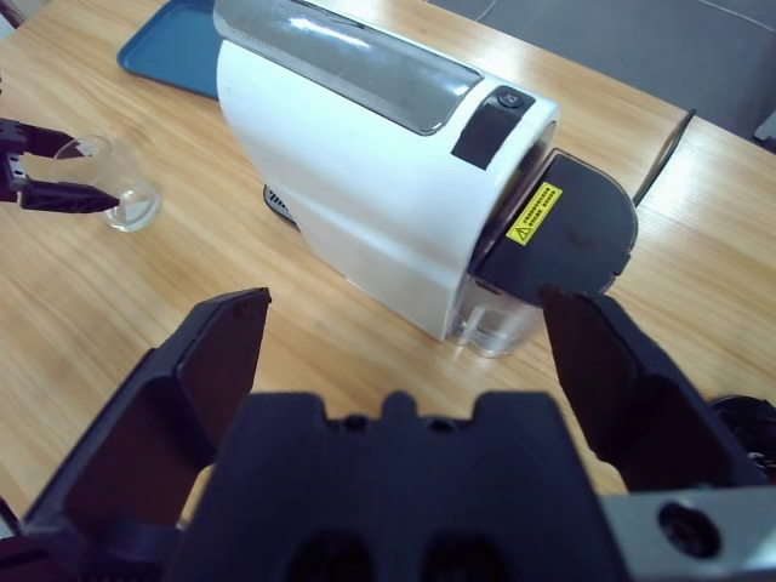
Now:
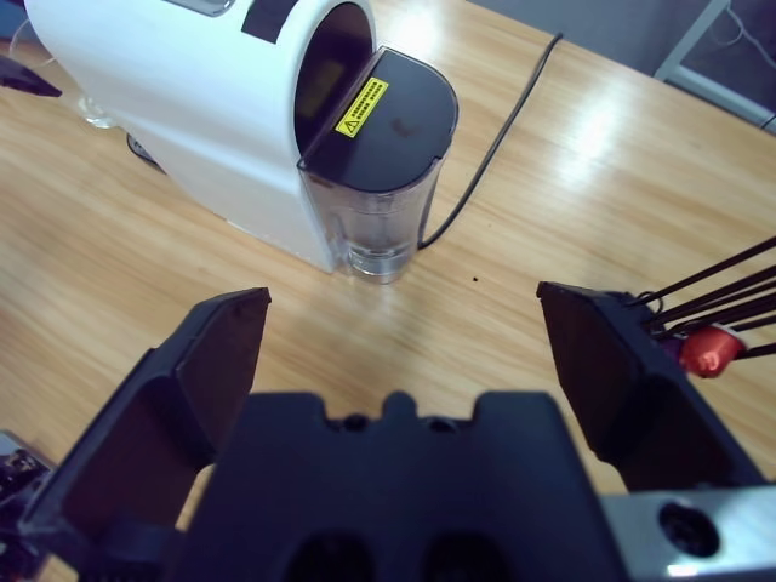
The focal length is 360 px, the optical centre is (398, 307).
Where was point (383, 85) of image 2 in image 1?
[557, 191]
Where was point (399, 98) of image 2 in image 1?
[574, 207]
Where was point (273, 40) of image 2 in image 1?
[483, 167]
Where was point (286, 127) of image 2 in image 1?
[474, 242]
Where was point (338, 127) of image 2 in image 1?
[509, 234]
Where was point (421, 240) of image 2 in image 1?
hidden
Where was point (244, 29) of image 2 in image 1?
[454, 152]
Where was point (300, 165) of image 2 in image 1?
[468, 270]
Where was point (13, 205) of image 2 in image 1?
[151, 241]
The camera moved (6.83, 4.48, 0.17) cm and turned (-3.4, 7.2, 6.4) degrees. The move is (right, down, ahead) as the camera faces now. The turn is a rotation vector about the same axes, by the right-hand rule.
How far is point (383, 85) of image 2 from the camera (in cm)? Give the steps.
Match in image 1: (557, 191)
Lens distortion: small
Without the rotation = (557, 191) rotated by (3.4, -7.2, -6.4) degrees = (494, 158)
Shift in x = 494 - 383 = 111 px
Pixels from centre = 494 - 398 = 96 px
Depth = (focal length · move right - pixels from centre · move ahead) / shift = (360 · 6.83 - 96 · 0.17) / 111 = (2458.8 - 16.32) / 111 = 2442.48 / 111 = 22.0 cm
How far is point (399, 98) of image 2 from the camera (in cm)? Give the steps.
Match in image 1: (574, 207)
Lens distortion: small
Without the rotation = (574, 207) rotated by (3.4, -7.2, -6.4) degrees = (511, 173)
Shift in x = 511 - 399 = 112 px
Pixels from centre = 511 - 398 = 113 px
Depth = (focal length · move right - pixels from centre · move ahead) / shift = (360 · 6.83 - 113 · 0.17) / 112 = (2458.8 - 19.21) / 112 = 2439.59 / 112 = 21.8 cm
